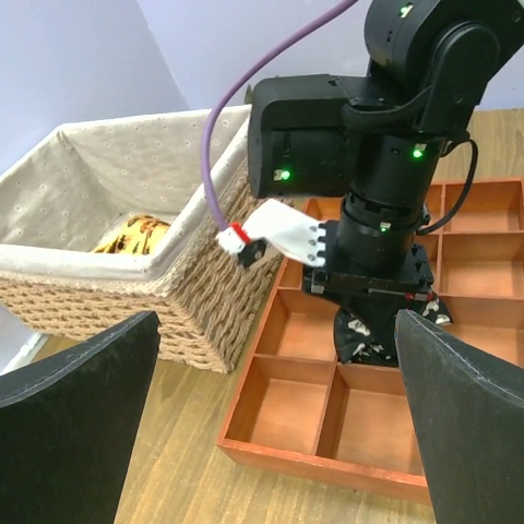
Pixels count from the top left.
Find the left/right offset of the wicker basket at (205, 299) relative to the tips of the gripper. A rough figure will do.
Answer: 8cm to the left
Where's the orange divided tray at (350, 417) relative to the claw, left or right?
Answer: Right
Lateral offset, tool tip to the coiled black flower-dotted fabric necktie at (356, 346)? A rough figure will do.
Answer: 6cm to the right
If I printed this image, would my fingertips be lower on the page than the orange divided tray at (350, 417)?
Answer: No
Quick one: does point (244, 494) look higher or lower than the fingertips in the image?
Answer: Lower
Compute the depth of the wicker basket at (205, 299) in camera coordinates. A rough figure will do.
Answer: 42cm
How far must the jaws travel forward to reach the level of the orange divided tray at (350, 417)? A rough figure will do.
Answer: 7cm
